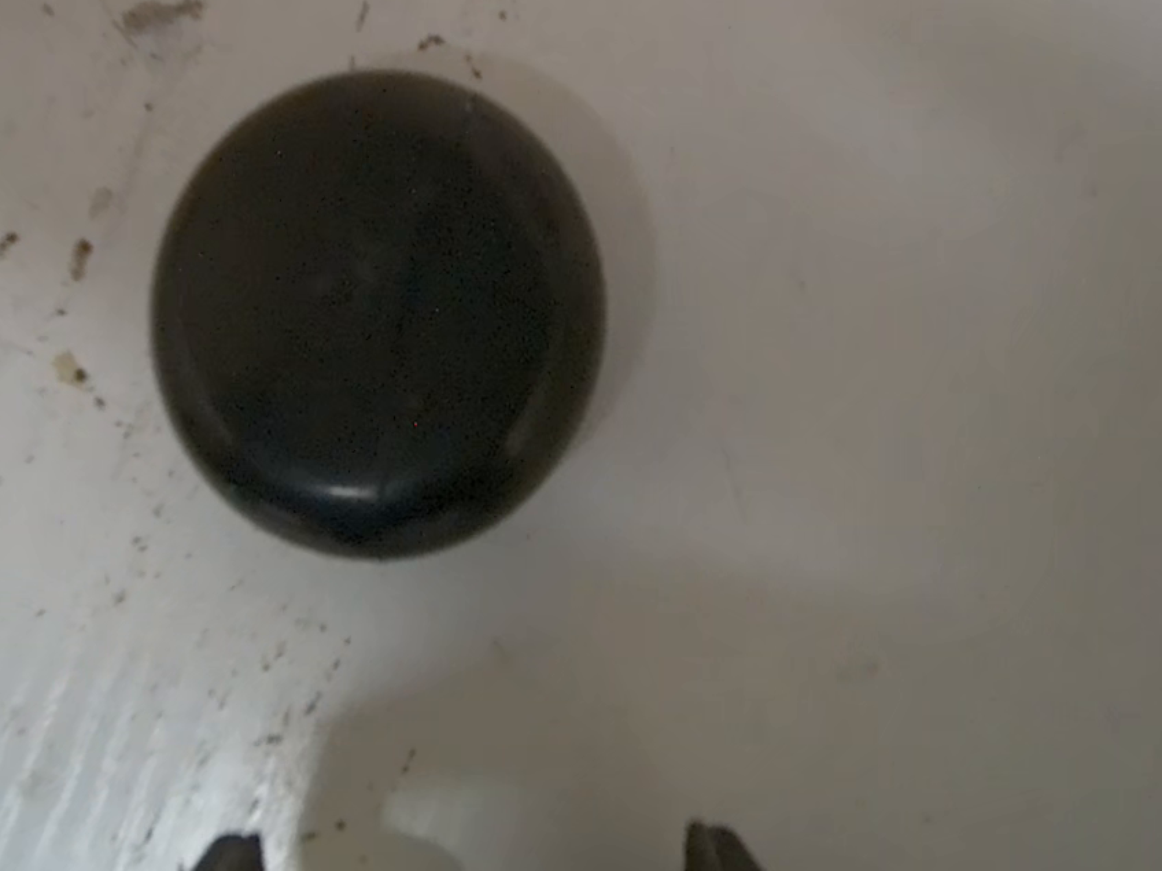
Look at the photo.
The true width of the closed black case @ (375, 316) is 4.8 cm.
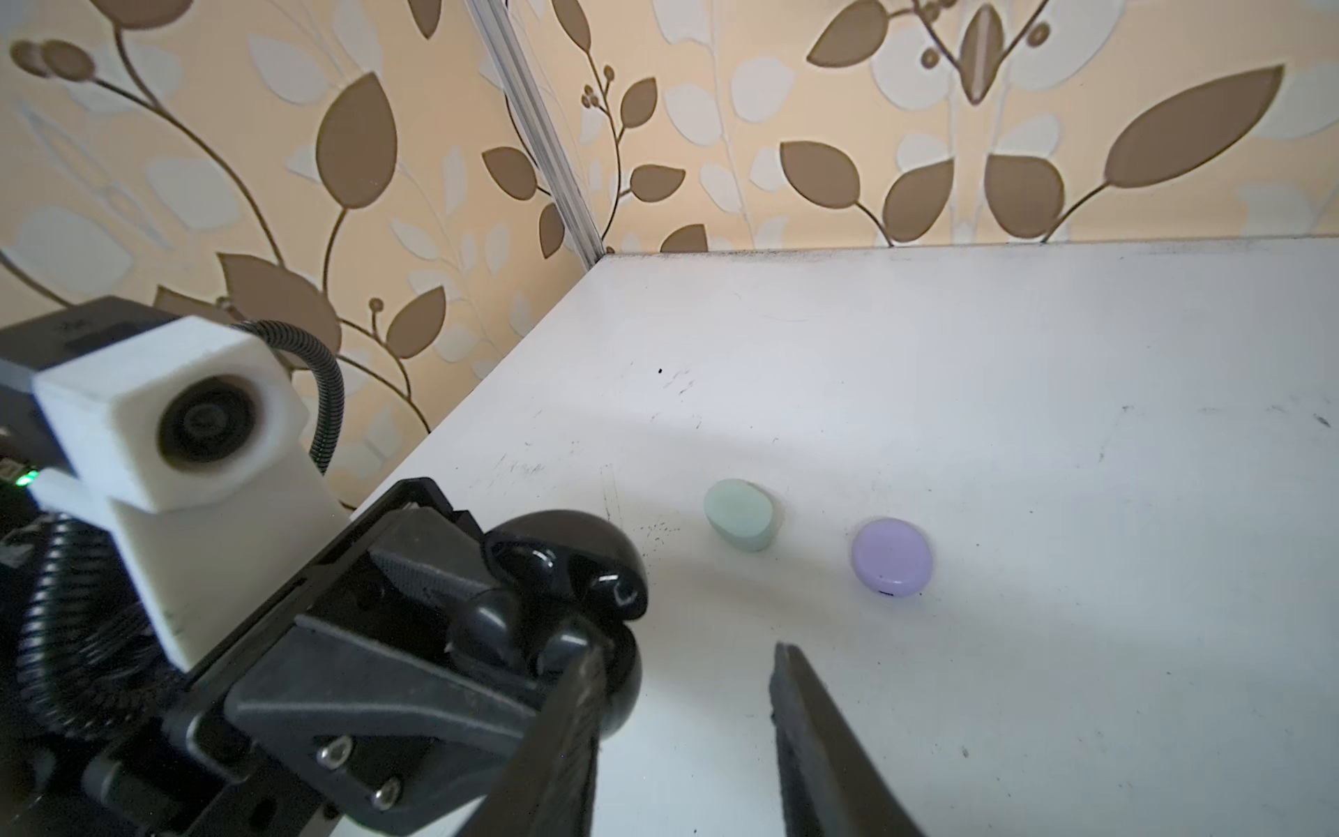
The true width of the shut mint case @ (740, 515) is 6.1 cm.
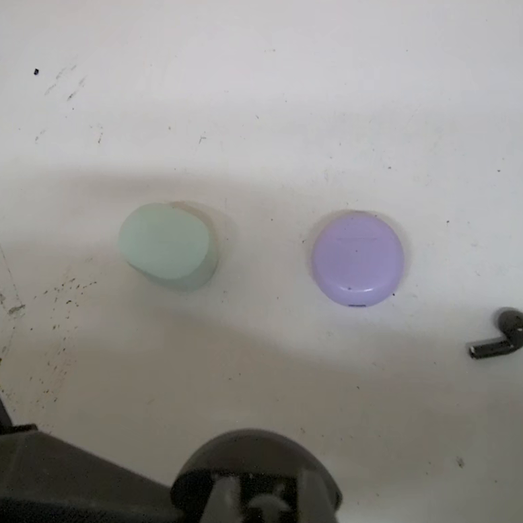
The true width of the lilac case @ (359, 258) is 5.0 cm.
